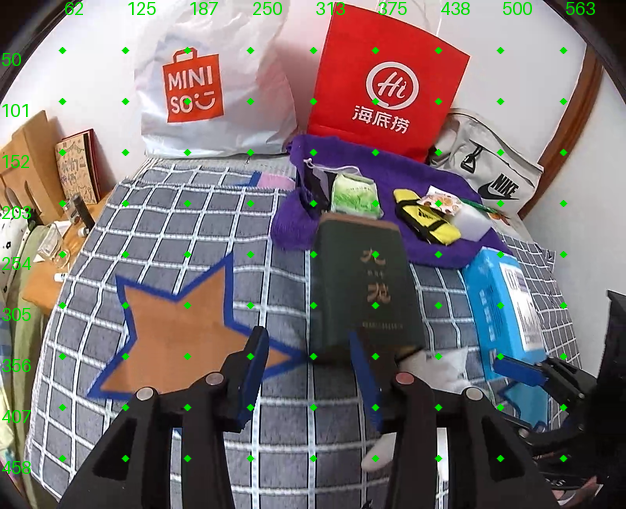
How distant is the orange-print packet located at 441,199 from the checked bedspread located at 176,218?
352 mm

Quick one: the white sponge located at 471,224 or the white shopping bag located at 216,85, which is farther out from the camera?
the white sponge

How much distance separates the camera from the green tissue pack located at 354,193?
270 mm

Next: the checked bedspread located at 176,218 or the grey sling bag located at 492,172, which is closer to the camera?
the checked bedspread

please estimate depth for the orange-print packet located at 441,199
299 mm

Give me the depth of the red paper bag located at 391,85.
270 mm

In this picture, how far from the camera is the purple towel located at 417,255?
252 mm

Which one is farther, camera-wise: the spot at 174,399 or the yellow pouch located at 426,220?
the yellow pouch located at 426,220

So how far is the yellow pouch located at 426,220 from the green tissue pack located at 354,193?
109 mm

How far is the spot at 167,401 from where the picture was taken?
65 mm

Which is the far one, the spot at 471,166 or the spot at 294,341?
the spot at 471,166

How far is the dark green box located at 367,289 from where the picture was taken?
167 mm

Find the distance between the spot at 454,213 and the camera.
277 mm

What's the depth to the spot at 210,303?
199 mm

